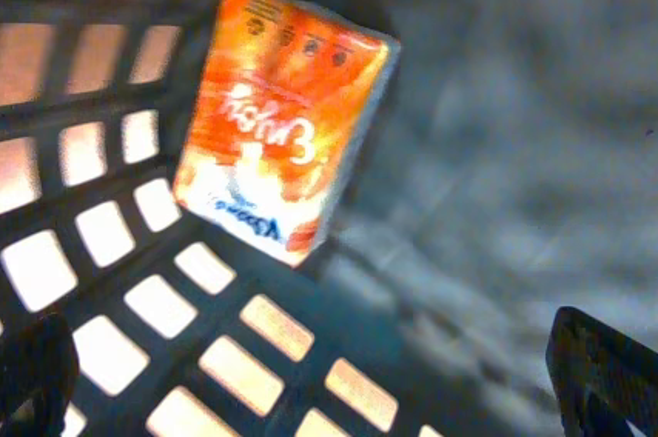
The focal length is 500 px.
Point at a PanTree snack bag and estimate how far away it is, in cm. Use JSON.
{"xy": [299, 66], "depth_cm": 13.3}
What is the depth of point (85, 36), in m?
0.125
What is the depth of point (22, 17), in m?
0.107
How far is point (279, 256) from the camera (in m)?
0.151
